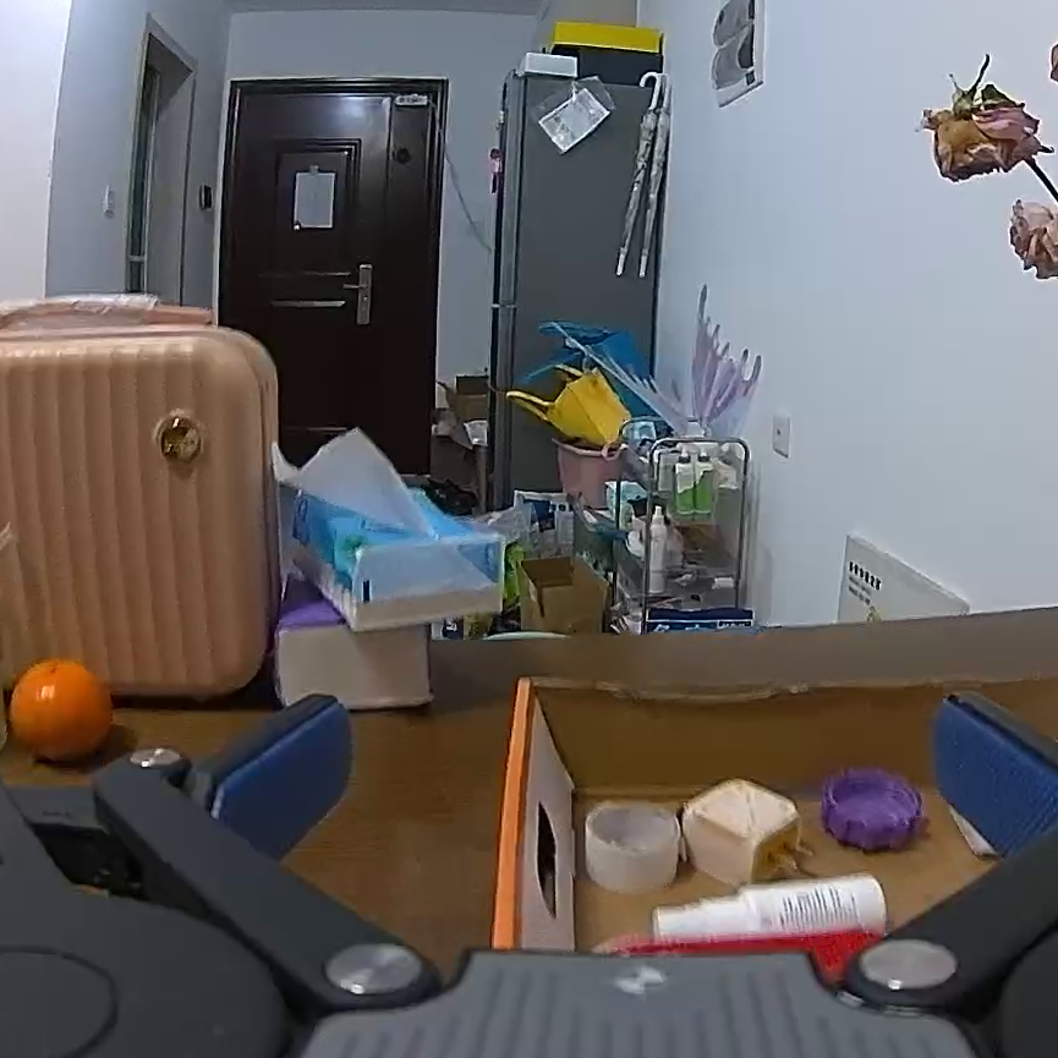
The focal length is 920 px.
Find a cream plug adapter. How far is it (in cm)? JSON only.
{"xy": [738, 829], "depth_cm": 39.1}
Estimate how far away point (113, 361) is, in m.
0.471
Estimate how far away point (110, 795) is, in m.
0.082
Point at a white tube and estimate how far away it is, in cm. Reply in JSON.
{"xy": [772, 909], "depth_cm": 34.1}
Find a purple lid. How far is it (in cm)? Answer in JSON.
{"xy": [872, 805], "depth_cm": 43.7}
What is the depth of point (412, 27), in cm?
432.8
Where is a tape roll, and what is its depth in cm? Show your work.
Pixel: (631, 842)
Opposite edges: (582, 847), (683, 847)
Span in pixels = 683 - 582 = 101 px
Actual span ≈ 4.6 cm
Depth = focal length × actual span / span in pixels = 920 × 4.6 / 101 = 41.9 cm
